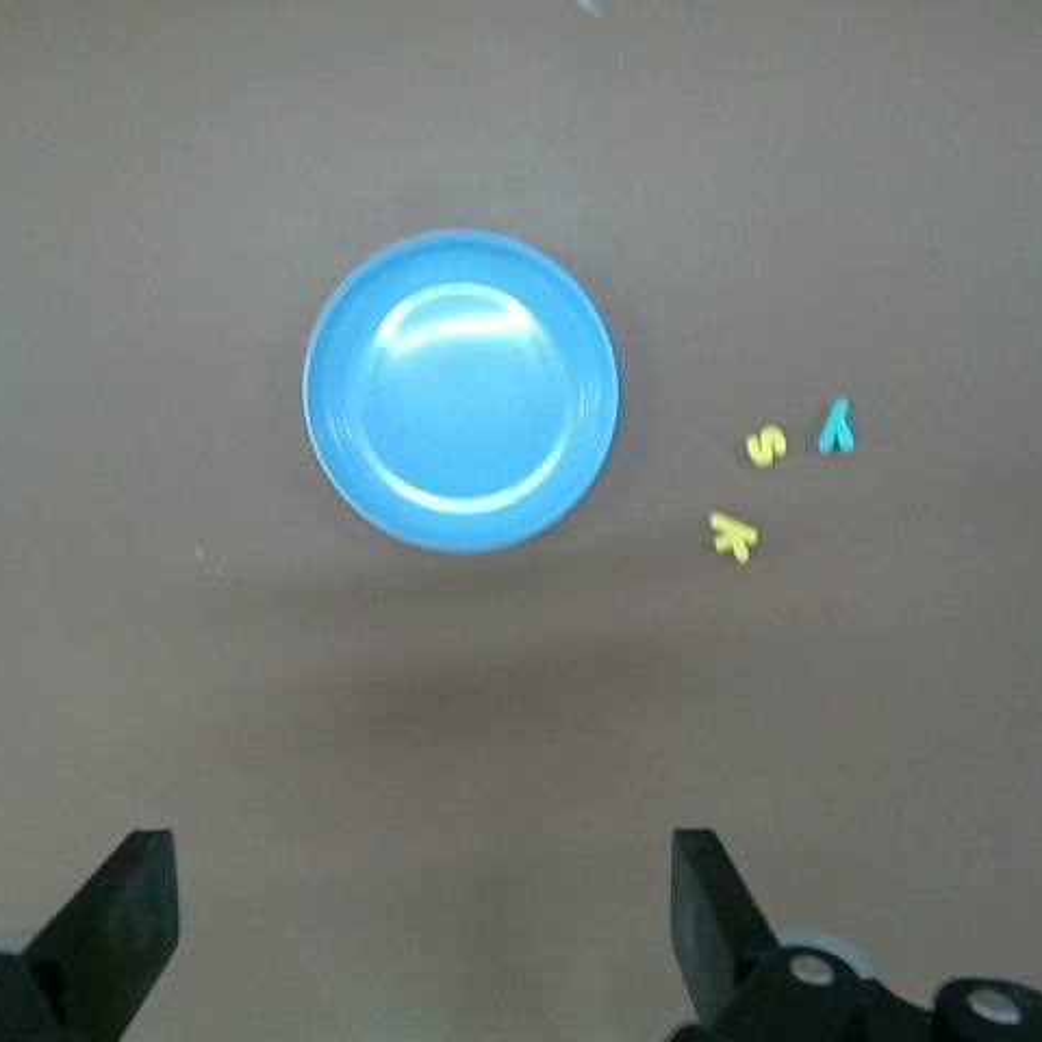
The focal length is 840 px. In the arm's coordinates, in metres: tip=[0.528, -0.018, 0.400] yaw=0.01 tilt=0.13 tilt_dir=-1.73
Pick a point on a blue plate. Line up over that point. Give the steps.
Blue plate: at (461, 374)
Going straight down, the gripper lands at: (476, 493)
Error right in the image ≈ -0.008 m
Error up in the image ≈ 0.077 m
Image right, in the arm's axes = (cos(yaw), sin(yaw)) = (cos(0.01), sin(0.01)) = (1.000, 0.010)
Image up, in the arm's axes = (-sin(yaw), cos(yaw)) = (-0.010, 1.000)
Move = error right × image right + error up × image up = -0.008 × (1.000, 0.010) + 0.077 × (-0.010, 1.000) = (-0.009, 0.077) m
Target = tip + move = (0.528, -0.018) + (-0.009, 0.077) = (0.519, 0.059) m
Distance to move = √((-0.009)² + 0.077²) = 0.078 m
Lined up to begin with (within 0.02 m)? 0.078 ≥ 0.02, so no
